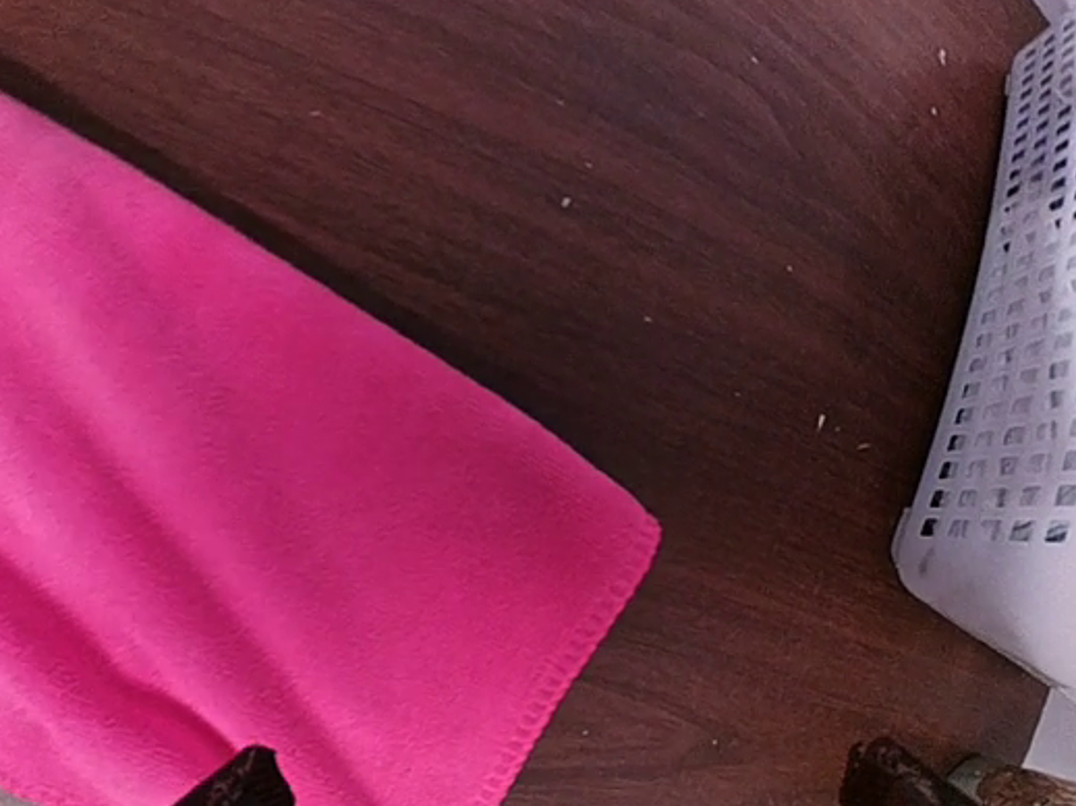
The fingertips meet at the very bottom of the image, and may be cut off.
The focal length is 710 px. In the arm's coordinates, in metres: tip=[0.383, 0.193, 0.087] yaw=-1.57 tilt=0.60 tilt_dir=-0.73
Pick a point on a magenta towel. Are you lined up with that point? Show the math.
Magenta towel: pixel (202, 519)
Going straight down, the gripper lands at: (447, 662)
Gap right in the picture ≈ -0.053 m
Gap up in the picture ≈ 0.036 m
Picture right, in the arm's axes = (cos(yaw), sin(yaw)) = (cos(-1.57), sin(-1.57)) = (0.001, -1.000)
Picture up, in the arm's axes = (-sin(yaw), cos(yaw)) = (1.000, 0.001)
Move = gap right × picture right + gap up × picture up = -0.053 × (0.001, -1.000) + 0.036 × (1.000, 0.001) = (0.036, 0.053) m
Target = tip + move = (0.383, 0.193) + (0.036, 0.053) = (0.419, 0.246) m
Distance to move = √(0.036² + 0.053²) = 0.064 m
Lined up (within 0.02 m)? 0.064 ≥ 0.02, so no
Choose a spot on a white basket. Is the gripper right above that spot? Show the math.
White basket: pixel (1027, 529)
Going straight down, the gripper lands at: (447, 662)
Gap right in the picture ≈ 0.149 m
Gap up in the picture ≈ 0.022 m
Picture right, in the arm's axes = (cos(yaw), sin(yaw)) = (cos(-1.57), sin(-1.57)) = (0.001, -1.000)
Picture up, in the arm's axes = (-sin(yaw), cos(yaw)) = (1.000, 0.001)
Move = gap right × picture right + gap up × picture up = 0.149 × (0.001, -1.000) + 0.022 × (1.000, 0.001) = (0.022, -0.149) m
Target = tip + move = (0.383, 0.193) + (0.022, -0.149) = (0.405, 0.044) m
Distance to move = √(0.022² + (-0.149)²) = 0.151 m
Lined up (within 0.02 m)? 0.151 ≥ 0.02, so no
